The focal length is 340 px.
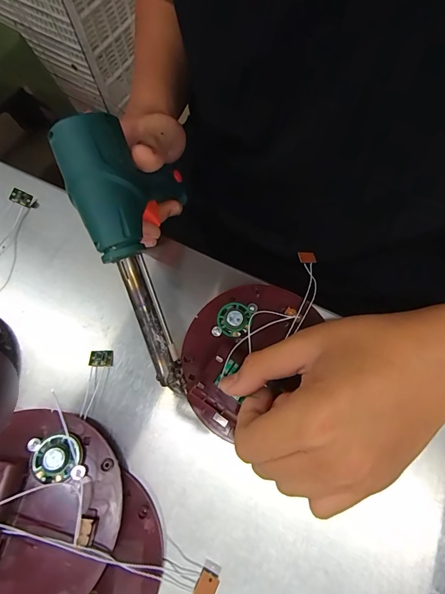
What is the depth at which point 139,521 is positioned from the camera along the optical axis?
0.806 ft

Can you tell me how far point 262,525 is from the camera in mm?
248

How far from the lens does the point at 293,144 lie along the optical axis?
367mm

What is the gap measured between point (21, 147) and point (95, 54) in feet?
1.386

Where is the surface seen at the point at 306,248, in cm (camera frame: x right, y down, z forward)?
(9.6, -5.6, 38.3)

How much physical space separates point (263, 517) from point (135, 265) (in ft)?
0.636

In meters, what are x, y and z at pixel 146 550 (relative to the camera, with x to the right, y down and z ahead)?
(-0.048, 0.165, 0.240)

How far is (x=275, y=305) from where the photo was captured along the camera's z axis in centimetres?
29.0

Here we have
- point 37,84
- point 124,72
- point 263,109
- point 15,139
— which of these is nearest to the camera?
point 263,109

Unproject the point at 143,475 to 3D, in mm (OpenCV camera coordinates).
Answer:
(-56, 127, 260)

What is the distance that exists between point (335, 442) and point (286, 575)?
0.139 meters

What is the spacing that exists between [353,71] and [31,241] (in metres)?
0.352

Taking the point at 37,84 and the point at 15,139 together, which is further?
the point at 15,139

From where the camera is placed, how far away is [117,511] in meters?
0.237

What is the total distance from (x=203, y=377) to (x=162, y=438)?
0.056 metres

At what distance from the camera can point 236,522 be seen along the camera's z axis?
0.249 m

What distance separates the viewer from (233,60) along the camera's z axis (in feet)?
1.093

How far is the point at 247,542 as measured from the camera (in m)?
0.246

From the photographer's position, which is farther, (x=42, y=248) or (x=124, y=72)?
(x=124, y=72)

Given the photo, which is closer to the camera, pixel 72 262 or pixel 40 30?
pixel 72 262

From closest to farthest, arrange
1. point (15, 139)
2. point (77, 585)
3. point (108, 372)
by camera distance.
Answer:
point (77, 585), point (108, 372), point (15, 139)

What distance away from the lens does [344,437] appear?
0.167 metres
